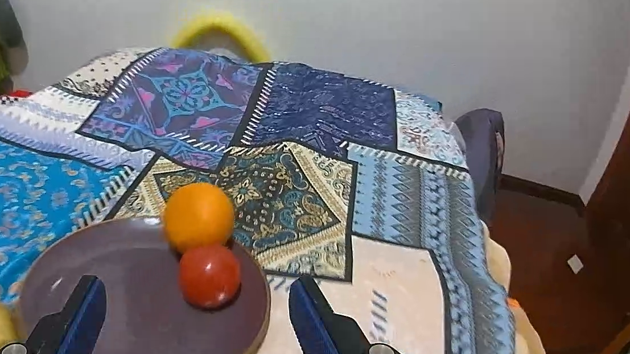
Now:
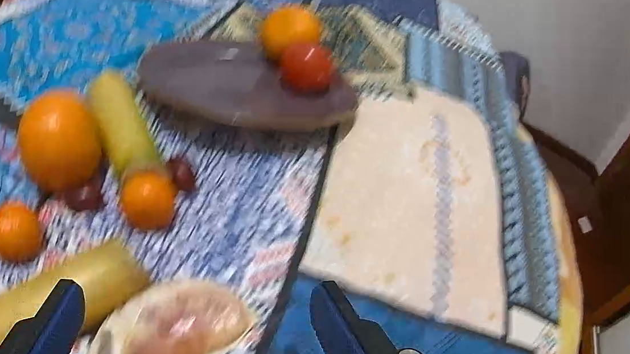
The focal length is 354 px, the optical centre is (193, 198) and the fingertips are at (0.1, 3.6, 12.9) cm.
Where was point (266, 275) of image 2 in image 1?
out of view
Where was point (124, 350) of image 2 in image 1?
out of view
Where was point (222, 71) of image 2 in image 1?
[111, 281]
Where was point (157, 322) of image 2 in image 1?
out of view
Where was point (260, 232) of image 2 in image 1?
out of view
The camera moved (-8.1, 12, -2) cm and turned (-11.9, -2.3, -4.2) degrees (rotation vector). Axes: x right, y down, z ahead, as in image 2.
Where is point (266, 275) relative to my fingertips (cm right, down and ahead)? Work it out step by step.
Match in image 1: out of view, so can't triangulate
Estimated depth ≈ 19.1 cm
Right of the camera ≈ 4.1 cm
Down from the camera ≈ 4.3 cm
Offset = (right, down, depth) - fingertips = (4.1, 4.3, 19.1) - (0.1, 3.6, 12.9) = (4.0, 0.7, 6.2) cm
Between the fingers? no
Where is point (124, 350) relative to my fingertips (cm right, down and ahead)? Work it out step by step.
Match in image 1: out of view, so can't triangulate
Estimated depth ≈ 14.8 cm
Right of the camera ≈ -3.2 cm
Down from the camera ≈ 6.9 cm
Offset = (right, down, depth) - fingertips = (-3.2, 6.9, 14.8) - (0.1, 3.6, 12.9) = (-3.3, 3.3, 1.9) cm
Between the fingers? no
